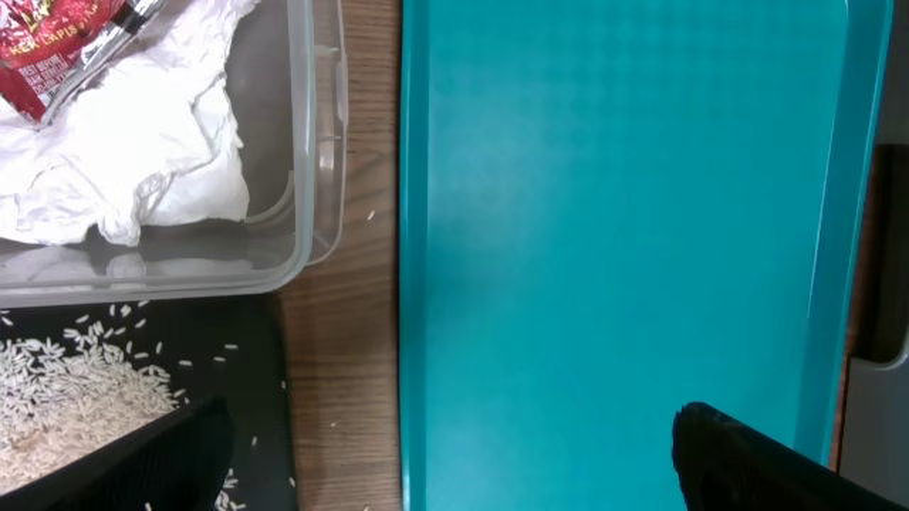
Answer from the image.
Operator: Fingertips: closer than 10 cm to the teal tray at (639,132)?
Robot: No.
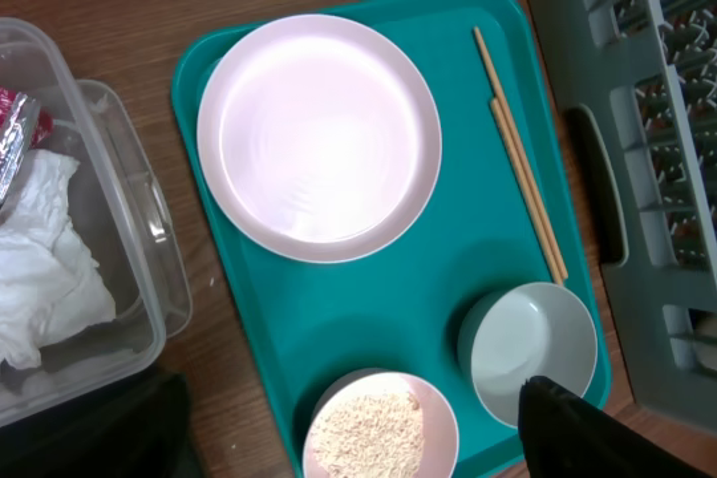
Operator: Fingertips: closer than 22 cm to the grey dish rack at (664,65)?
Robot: No.
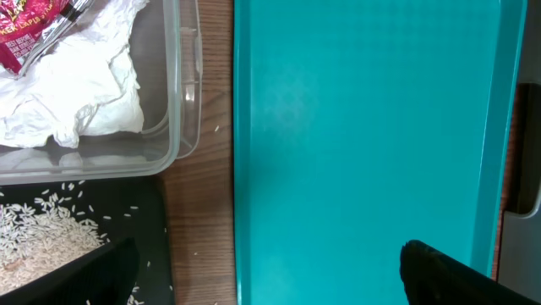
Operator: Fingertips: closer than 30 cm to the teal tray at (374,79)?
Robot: Yes.
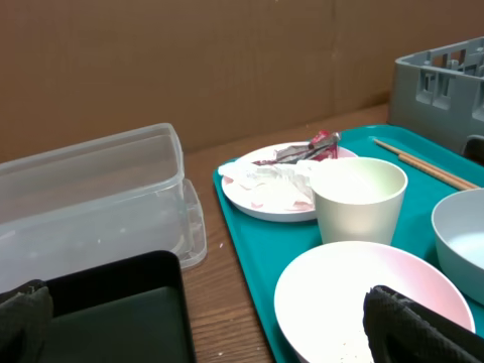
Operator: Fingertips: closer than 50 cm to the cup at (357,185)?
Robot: Yes.
